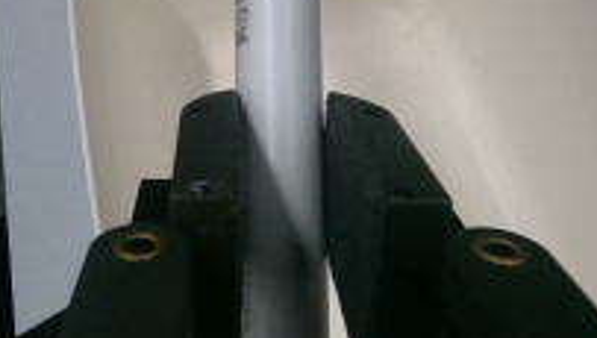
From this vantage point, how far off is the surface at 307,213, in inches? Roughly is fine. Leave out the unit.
4
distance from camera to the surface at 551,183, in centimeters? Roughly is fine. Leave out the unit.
31
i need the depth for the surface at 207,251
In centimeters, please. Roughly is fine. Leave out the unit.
7
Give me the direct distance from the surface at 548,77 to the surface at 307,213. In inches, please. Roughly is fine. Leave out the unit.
9
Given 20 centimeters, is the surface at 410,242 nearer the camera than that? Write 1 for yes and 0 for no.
1
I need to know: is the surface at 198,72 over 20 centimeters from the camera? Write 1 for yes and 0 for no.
1
